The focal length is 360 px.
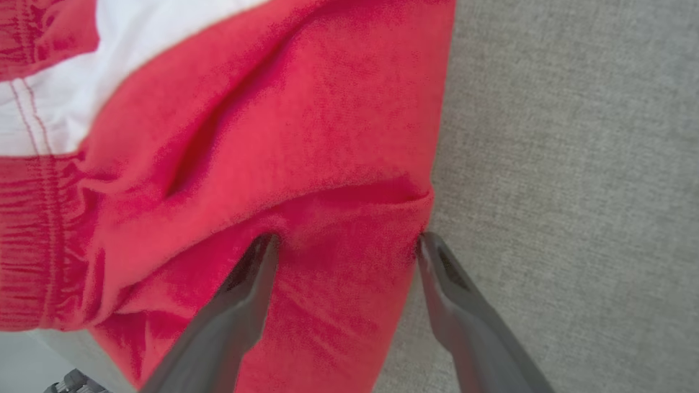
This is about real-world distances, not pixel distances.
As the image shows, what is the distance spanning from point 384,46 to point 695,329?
4.44 inches

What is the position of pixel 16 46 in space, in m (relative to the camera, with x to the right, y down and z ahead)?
(-0.110, -0.050, 0.115)

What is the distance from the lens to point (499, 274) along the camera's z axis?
105 millimetres

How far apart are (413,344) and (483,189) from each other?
0.056 m

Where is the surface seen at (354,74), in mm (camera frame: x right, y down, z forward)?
(1, -29, 86)

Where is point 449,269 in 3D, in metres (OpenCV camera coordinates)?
(0.025, 0.019, 0.089)

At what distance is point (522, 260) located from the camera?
0.103 meters

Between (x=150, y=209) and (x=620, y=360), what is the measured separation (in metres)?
0.143

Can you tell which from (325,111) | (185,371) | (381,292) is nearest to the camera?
(185,371)

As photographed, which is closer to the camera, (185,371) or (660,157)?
(185,371)

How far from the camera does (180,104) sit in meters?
0.089

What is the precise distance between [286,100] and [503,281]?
81 mm

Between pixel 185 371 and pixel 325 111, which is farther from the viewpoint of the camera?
pixel 325 111

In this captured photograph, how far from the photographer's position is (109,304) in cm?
11.3

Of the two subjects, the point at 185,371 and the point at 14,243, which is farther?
the point at 14,243

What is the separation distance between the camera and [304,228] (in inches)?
3.95

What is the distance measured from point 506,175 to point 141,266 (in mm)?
110

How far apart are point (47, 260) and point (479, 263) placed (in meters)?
0.133

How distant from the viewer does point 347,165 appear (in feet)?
0.291

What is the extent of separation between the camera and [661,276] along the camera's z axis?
9.2 cm

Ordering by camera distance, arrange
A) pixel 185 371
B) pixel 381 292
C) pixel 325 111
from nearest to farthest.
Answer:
pixel 185 371 < pixel 325 111 < pixel 381 292

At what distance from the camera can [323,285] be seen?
105 millimetres

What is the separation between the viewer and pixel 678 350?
0.092 meters
